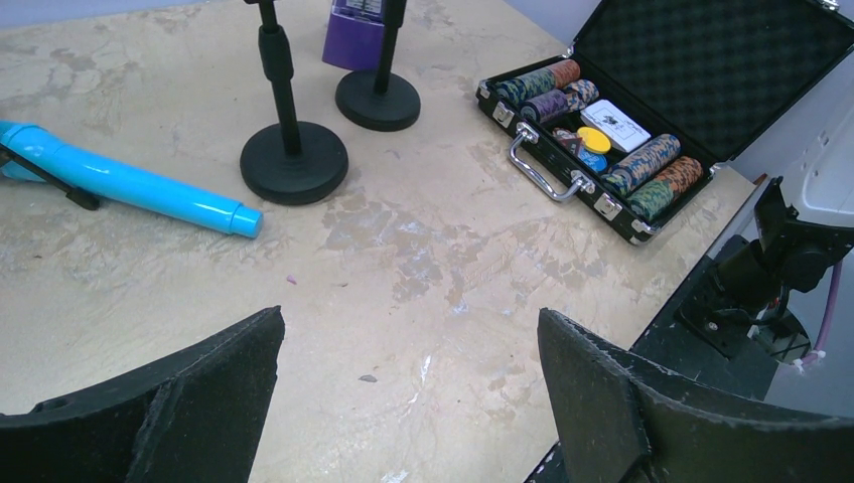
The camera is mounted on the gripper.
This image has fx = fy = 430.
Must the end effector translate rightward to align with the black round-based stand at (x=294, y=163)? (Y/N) N
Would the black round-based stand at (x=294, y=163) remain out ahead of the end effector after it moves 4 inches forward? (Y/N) Y
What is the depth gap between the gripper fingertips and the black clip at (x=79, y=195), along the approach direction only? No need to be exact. 8 inches
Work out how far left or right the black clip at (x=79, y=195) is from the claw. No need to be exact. Left by 12 inches
